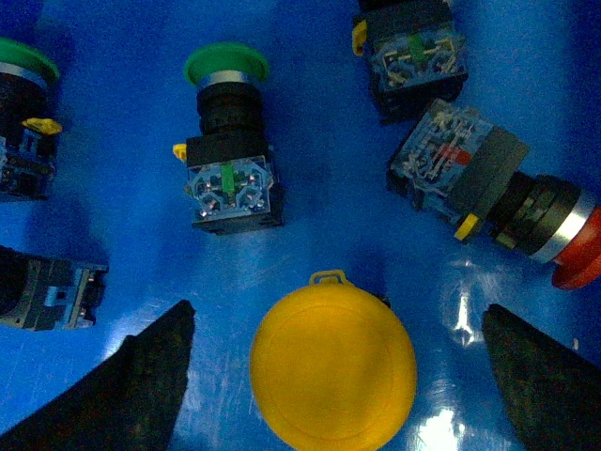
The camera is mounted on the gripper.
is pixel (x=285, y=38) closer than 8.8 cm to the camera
no
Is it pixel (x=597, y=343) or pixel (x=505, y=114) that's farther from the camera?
pixel (x=505, y=114)
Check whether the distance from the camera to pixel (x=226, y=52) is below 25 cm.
yes
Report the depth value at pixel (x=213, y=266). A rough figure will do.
about 17 cm
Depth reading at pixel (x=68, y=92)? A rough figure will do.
about 21 cm
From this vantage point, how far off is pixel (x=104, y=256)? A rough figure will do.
about 18 cm
